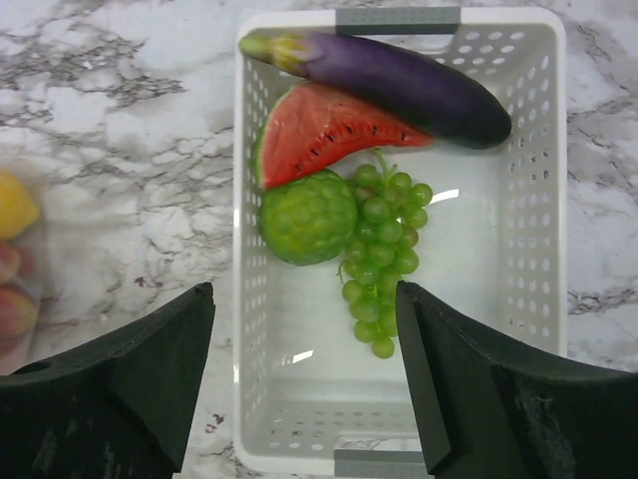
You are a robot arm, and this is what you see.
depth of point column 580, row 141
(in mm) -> ~323 mm
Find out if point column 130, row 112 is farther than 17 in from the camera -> no
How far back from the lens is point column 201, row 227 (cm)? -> ~33.6 cm
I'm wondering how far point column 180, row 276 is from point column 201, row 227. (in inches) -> ~1.8 in
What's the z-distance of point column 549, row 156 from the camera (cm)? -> ~24.9 cm
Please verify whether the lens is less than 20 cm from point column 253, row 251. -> no
